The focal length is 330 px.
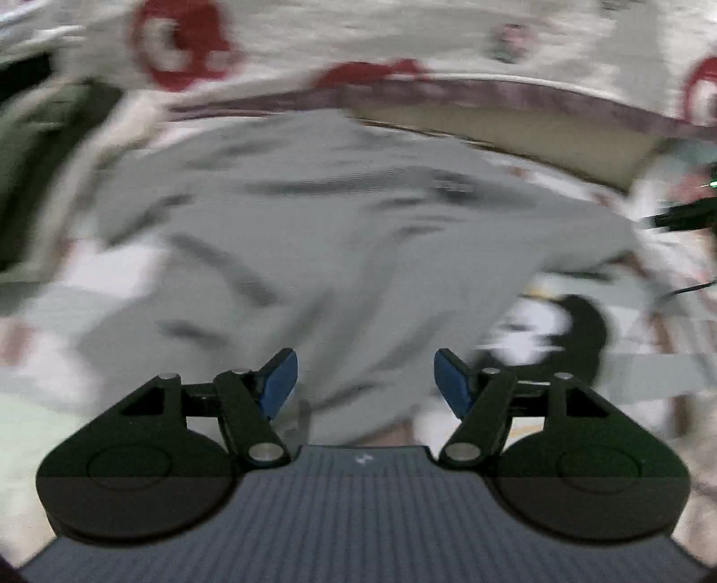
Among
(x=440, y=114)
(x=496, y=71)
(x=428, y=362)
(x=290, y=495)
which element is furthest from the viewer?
(x=440, y=114)

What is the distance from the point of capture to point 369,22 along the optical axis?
14.68 inches

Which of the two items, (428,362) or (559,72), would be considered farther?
(559,72)

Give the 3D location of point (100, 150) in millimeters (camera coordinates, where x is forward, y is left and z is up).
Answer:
(350, 383, 183)

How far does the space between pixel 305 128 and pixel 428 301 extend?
0.326 m

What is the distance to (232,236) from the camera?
1.114ft

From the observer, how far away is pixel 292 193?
0.394 meters

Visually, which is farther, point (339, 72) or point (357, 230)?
point (339, 72)

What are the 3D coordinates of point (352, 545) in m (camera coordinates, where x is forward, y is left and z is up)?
(0.038, 0.002, -0.040)

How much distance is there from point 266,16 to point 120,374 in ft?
1.639

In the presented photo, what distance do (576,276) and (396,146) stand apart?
12.82 inches

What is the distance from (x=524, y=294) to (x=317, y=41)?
0.448 m

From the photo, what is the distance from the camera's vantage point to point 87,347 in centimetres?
25.2

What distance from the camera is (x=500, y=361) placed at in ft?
0.989

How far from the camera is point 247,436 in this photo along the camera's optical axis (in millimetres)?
65

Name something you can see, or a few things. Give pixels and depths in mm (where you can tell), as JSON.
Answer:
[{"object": "dark green garment", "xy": [27, 180]}, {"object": "light grey garment", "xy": [341, 251], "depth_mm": 333}]

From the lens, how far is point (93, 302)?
28.2 cm

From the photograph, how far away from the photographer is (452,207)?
0.397 m
